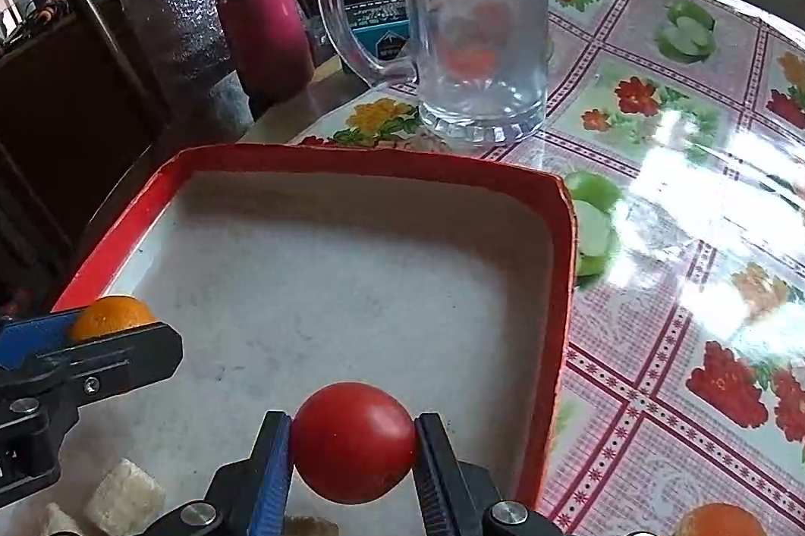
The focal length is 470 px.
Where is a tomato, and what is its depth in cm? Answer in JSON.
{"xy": [351, 434], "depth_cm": 10.7}
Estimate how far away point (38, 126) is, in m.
0.829
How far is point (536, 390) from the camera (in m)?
0.145
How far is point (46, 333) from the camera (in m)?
0.143
